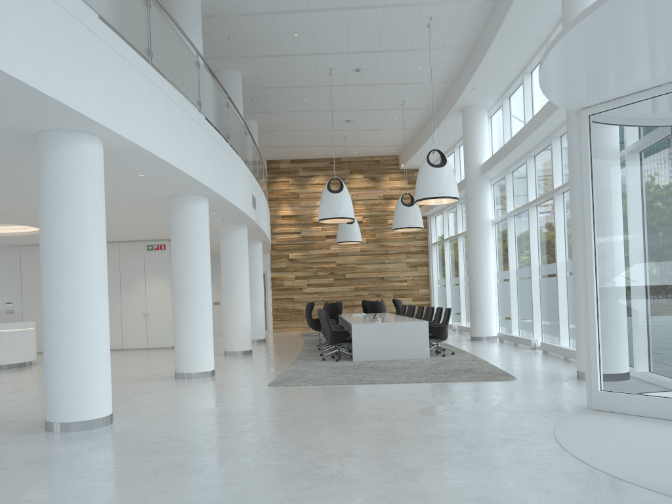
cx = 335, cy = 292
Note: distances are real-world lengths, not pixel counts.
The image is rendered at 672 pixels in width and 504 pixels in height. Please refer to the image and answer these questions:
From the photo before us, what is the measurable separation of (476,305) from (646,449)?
35.5 feet

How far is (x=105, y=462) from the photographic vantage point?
4.72m

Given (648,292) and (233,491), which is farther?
(648,292)

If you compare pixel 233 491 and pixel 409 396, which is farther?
pixel 409 396

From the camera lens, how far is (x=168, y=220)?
1283 cm

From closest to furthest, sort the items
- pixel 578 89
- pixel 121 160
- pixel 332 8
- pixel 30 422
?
1. pixel 578 89
2. pixel 30 422
3. pixel 121 160
4. pixel 332 8

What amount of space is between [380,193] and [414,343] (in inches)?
484

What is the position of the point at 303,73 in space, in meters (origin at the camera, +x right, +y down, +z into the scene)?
(-0.78, -5.28, 14.02)

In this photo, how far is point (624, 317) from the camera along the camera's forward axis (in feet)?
19.0

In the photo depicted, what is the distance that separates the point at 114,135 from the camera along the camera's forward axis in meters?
6.25

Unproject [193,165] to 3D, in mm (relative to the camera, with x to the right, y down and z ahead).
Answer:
(-2090, -1854, 8523)

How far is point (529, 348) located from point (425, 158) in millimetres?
4701

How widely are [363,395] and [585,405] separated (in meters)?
2.62

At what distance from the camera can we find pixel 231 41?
1217 centimetres

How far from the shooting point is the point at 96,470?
4.50 metres

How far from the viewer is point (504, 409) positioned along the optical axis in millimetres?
6226

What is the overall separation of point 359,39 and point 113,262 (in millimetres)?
9137

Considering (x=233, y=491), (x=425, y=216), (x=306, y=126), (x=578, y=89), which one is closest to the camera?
(x=233, y=491)

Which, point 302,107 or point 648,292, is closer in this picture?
point 648,292

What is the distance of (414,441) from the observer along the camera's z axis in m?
5.02

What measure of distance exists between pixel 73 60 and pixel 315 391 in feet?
15.9

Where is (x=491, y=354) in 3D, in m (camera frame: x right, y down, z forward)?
(3.12, 1.25, 11.71)

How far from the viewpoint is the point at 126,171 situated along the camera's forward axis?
796cm
